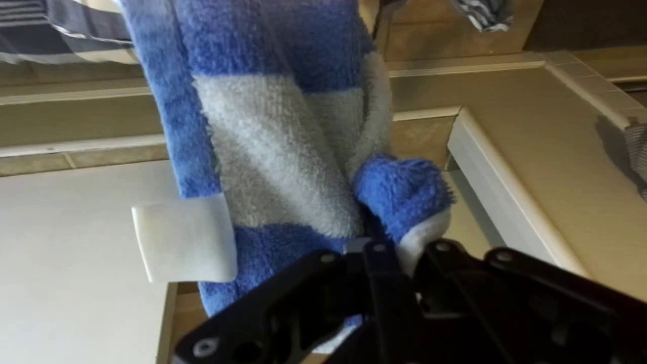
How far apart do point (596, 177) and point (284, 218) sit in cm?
119.5

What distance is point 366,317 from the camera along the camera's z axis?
0.114 m

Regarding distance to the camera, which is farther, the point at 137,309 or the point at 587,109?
the point at 587,109

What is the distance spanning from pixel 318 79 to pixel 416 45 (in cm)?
150.1

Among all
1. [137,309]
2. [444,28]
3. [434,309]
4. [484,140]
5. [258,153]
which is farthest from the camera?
[444,28]

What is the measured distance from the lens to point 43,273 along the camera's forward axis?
0.982m

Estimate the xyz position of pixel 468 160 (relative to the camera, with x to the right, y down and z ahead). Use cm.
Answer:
(47.9, -8.0, 124.8)

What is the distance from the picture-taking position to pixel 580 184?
103.4cm

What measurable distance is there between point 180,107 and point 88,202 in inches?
48.36

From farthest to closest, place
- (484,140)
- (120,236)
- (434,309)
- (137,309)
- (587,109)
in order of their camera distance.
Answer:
(587,109), (484,140), (120,236), (137,309), (434,309)

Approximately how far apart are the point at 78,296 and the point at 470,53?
161.5 centimetres

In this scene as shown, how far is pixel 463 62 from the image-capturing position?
1.549m

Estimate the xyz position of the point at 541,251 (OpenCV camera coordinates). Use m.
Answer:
(0.528, 0.164, 0.909)

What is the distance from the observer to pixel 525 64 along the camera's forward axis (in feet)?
5.046

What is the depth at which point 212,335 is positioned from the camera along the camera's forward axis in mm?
87

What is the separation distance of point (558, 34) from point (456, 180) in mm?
801

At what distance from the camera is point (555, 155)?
3.698 ft

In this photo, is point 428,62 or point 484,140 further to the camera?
point 428,62

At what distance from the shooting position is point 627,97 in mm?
1351

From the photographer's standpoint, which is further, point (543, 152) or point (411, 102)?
point (411, 102)

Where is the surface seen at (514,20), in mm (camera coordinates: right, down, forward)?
(751, -652, 1475)

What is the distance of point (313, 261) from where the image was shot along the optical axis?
0.387 ft

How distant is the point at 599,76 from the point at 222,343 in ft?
6.009
